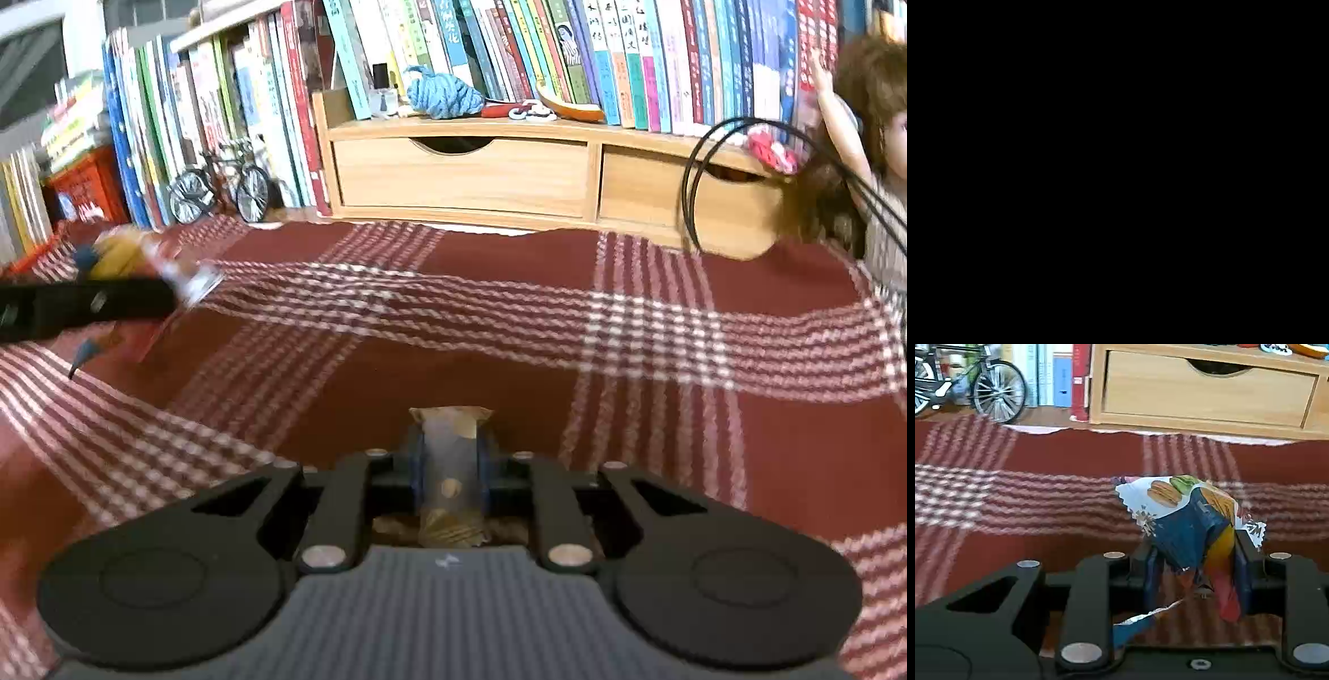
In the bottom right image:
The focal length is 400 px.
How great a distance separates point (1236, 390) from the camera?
0.394m

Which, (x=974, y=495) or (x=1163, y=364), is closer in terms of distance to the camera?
(x=974, y=495)

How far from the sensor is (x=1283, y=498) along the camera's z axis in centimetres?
31.2

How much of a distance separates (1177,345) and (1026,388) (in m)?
0.166

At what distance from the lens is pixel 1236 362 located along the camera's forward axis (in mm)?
374

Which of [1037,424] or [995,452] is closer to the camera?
[995,452]

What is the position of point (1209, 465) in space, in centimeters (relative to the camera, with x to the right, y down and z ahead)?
(7.7, -4.1, 34.3)

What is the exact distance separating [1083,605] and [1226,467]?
0.287 meters

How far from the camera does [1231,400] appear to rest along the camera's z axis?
0.400 m

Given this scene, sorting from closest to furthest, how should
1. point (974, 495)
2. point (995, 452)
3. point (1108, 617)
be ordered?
point (1108, 617) < point (974, 495) < point (995, 452)

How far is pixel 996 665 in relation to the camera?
6.2 cm

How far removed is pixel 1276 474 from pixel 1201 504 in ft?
0.762

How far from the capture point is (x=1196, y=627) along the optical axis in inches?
8.51

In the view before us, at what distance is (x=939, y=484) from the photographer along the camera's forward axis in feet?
0.957

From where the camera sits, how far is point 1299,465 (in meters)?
0.352

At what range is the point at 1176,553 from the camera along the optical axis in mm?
129

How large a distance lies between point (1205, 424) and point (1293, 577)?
34.3 cm

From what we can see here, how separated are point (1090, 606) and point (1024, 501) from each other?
0.220 meters

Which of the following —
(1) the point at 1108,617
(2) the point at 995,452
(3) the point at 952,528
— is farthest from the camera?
(2) the point at 995,452

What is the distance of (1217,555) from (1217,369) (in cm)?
31.3

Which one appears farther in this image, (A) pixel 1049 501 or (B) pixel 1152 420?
(B) pixel 1152 420

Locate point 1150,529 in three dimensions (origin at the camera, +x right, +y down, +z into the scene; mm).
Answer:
(9, 6, 132)

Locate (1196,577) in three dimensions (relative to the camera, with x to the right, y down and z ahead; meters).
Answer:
(0.024, 0.023, 0.131)
